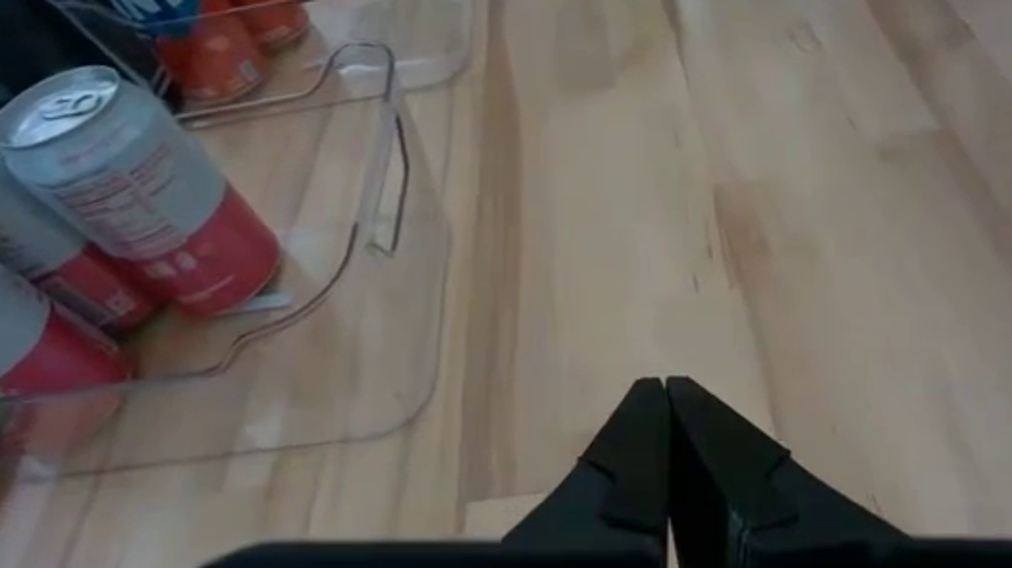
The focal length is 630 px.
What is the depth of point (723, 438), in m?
0.08
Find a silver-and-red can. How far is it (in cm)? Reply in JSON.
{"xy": [99, 149], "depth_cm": 26.7}
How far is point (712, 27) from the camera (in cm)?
44.6
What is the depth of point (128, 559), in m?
0.27
